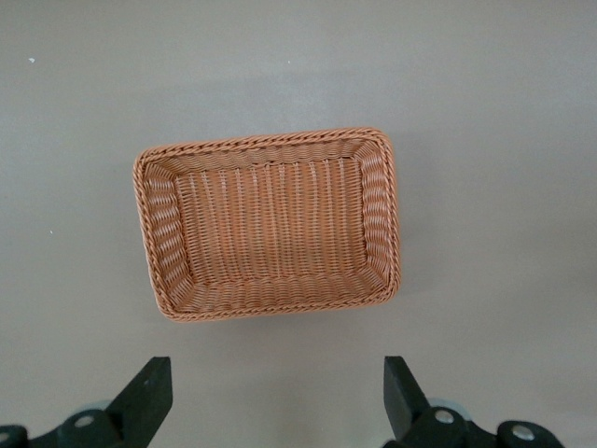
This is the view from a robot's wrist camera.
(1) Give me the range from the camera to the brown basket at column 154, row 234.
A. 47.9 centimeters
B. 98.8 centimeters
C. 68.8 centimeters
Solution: A
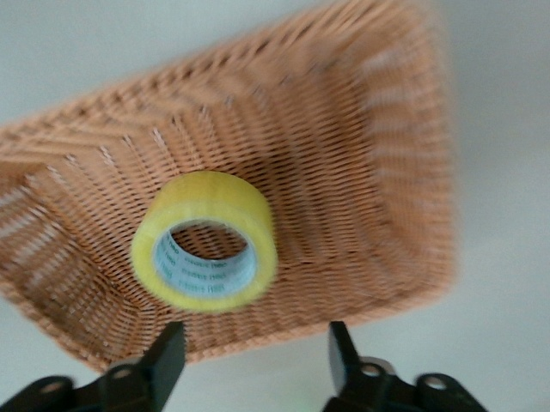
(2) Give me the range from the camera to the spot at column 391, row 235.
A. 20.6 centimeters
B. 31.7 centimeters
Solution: B
